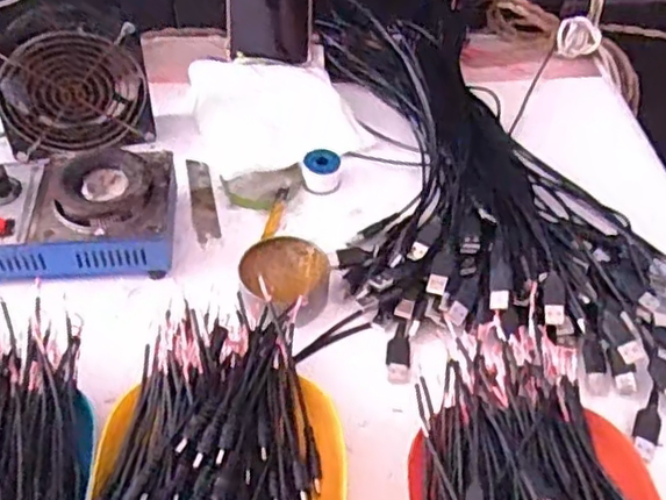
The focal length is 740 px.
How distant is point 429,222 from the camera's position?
0.560 metres

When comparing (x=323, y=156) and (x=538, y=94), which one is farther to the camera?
(x=538, y=94)

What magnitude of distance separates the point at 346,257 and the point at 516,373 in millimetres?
165

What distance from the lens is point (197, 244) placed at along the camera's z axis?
1.841 feet

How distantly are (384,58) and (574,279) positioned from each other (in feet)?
0.921

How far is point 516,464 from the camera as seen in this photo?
1.294 ft

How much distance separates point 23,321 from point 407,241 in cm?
26.8

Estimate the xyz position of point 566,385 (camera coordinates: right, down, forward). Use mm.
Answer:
(136, 79, 436)

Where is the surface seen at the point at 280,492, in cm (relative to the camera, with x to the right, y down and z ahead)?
(-2.8, 13.0, 39.8)

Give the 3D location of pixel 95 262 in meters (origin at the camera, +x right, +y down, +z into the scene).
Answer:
(-0.167, 0.009, 0.521)

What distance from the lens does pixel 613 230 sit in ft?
1.837

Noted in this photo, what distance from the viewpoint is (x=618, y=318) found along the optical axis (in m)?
0.499

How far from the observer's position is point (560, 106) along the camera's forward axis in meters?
0.691

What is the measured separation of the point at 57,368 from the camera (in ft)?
1.436

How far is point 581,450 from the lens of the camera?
1.328ft

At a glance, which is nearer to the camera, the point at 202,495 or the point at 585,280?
the point at 202,495

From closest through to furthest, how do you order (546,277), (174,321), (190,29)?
(174,321)
(546,277)
(190,29)

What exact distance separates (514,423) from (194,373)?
0.183m

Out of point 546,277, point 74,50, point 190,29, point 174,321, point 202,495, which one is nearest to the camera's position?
point 202,495

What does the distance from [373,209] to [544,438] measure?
0.254 meters

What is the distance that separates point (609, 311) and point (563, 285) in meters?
0.034

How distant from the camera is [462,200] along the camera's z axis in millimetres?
556
